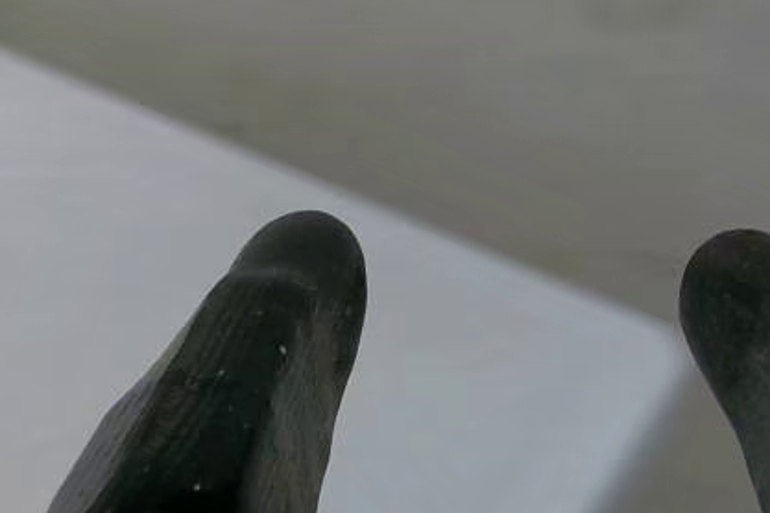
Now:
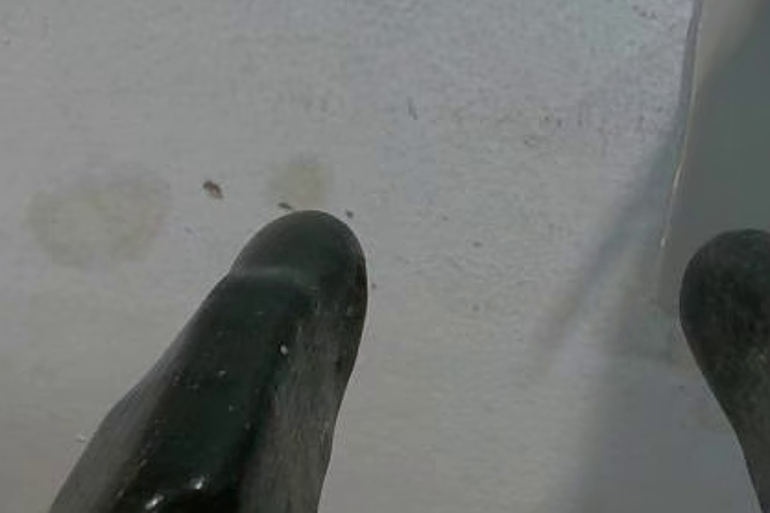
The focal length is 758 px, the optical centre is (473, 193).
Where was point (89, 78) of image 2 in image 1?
out of view
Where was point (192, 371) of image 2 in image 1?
on the gripper
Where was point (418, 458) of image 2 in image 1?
out of view
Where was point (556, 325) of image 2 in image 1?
out of view
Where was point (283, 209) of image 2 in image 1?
out of view
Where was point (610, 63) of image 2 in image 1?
out of view
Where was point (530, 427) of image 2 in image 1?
out of view
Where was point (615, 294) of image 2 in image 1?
out of view
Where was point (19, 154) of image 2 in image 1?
out of view
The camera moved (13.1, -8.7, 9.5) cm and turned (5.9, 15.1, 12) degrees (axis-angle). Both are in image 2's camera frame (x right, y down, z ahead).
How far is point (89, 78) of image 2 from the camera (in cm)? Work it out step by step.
Match in image 1: out of view, so can't triangulate
Depth by eye ~ 31.1 cm
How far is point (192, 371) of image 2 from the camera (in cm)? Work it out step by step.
Match in image 1: it moves with the camera, so can't triangulate
Depth by eye ~ 6.6 cm
